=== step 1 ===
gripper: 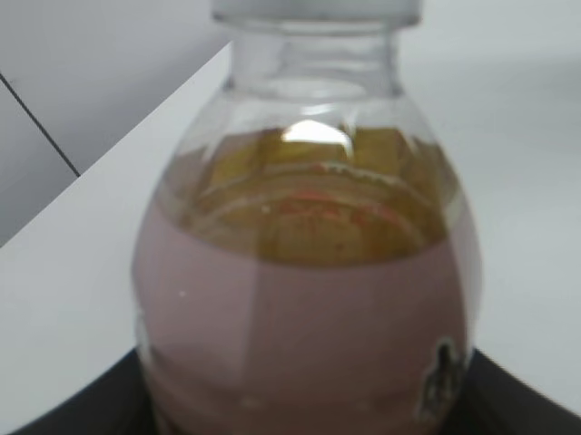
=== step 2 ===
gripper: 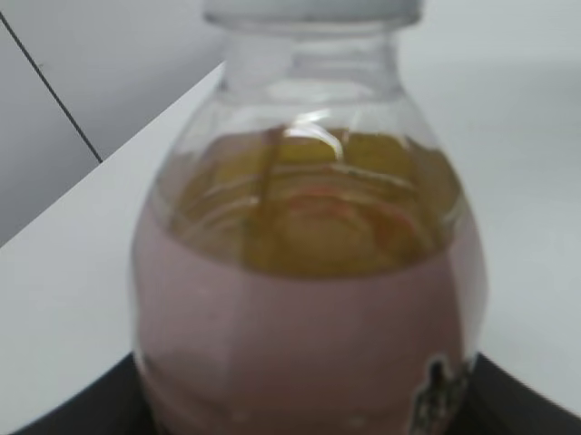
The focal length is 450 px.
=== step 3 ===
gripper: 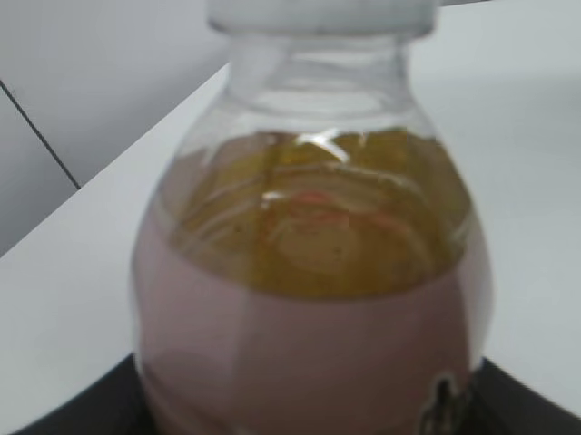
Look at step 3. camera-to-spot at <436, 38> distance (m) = 0.519
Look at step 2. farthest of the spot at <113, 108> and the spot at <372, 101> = spot at <113, 108>
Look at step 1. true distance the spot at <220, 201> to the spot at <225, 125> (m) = 0.122
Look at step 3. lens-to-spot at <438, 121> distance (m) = 0.390
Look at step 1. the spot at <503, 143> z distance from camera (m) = 0.324
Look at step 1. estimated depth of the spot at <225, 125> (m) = 0.467
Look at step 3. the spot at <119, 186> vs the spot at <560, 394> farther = spot at <119, 186>
